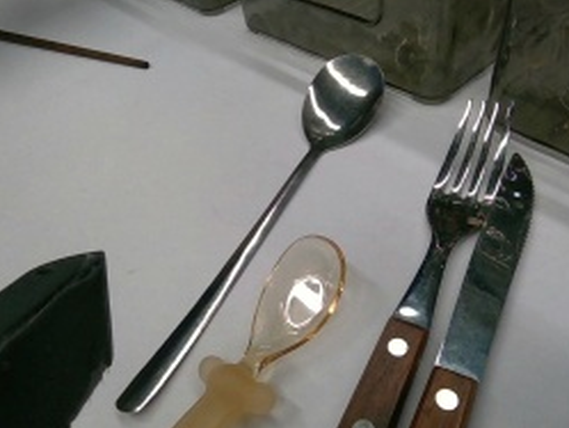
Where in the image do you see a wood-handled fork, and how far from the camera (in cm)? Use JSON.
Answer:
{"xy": [435, 266], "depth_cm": 16.8}

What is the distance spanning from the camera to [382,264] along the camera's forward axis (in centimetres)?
17.6

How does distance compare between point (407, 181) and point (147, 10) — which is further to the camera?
point (147, 10)

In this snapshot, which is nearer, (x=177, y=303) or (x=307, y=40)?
(x=177, y=303)

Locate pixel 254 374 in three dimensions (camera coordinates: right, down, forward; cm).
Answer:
(-0.9, 4.8, 14.7)

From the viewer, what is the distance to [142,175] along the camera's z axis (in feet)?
0.762

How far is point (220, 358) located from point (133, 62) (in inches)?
8.71

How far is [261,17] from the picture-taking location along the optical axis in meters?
0.298

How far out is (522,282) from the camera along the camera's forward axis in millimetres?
163

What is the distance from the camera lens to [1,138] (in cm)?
27.3

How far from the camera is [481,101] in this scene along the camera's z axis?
229 millimetres

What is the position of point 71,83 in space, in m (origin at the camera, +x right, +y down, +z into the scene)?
(-0.128, -0.079, 0.305)

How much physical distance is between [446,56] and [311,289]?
126 mm

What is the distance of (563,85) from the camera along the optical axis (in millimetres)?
181

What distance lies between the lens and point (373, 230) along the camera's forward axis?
0.617 ft

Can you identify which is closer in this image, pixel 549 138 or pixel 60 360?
pixel 60 360

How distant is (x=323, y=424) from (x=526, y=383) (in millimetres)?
60

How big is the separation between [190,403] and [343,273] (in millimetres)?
65
